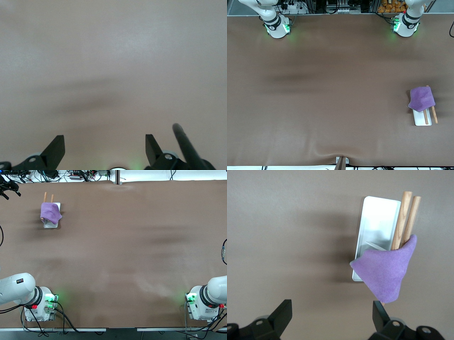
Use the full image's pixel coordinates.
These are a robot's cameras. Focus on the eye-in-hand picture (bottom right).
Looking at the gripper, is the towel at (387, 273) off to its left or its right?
Right.
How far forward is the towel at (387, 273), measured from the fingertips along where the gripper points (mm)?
121 mm.
